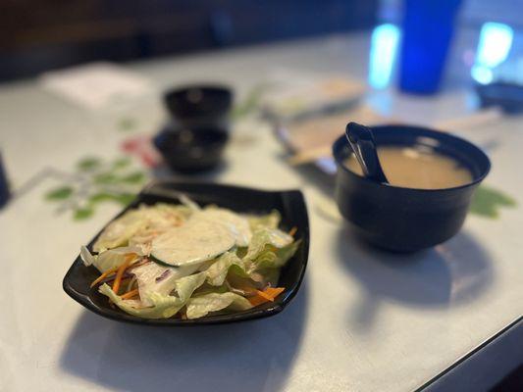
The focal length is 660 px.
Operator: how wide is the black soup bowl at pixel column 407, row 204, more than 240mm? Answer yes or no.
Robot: no
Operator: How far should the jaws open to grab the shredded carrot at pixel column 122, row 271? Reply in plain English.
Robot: The estimated width of the shredded carrot at pixel column 122, row 271 is 4mm.
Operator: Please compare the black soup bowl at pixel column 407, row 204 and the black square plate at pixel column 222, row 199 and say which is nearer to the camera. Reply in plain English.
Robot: Weighing the black soup bowl at pixel column 407, row 204 against the black square plate at pixel column 222, row 199 for camera distance, the nearer is the black soup bowl.
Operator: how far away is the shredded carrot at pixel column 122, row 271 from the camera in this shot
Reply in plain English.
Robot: The distance from the camera to the shredded carrot at pixel column 122, row 271 is 400mm.
